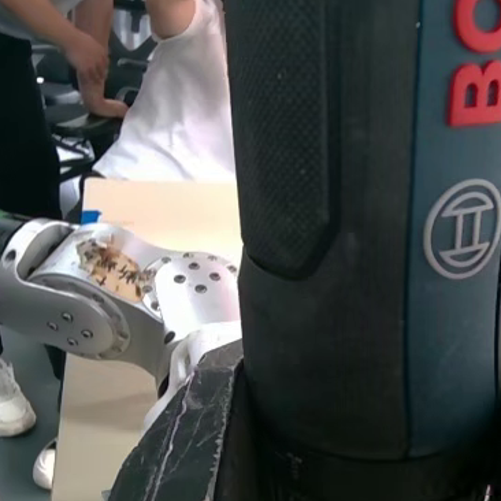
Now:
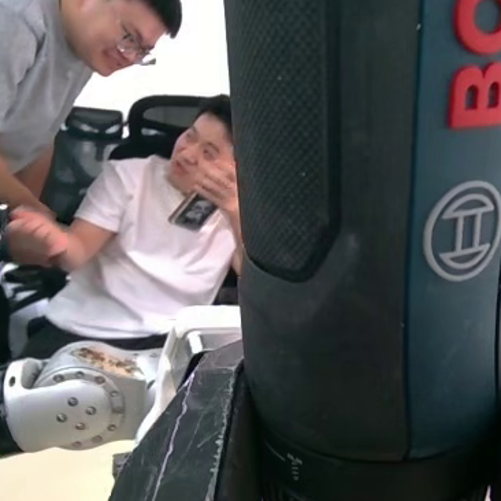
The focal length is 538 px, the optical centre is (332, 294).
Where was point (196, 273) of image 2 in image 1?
hidden
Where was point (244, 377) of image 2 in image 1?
on the gripper
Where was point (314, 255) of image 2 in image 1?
on the gripper
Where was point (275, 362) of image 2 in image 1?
on the gripper
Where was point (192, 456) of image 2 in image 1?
on the gripper
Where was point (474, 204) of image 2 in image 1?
on the gripper
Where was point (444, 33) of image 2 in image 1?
on the gripper
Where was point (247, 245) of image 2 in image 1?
on the gripper
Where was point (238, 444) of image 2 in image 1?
on the gripper
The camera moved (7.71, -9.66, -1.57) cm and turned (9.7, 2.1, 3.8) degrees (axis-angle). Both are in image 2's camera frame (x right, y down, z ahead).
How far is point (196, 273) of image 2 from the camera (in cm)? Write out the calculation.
In image 1: hidden, so can't triangulate
Estimated depth ≈ 134.3 cm
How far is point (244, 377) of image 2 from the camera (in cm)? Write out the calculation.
In image 1: it moves with the camera, so can't triangulate
Estimated depth ≈ 7.7 cm
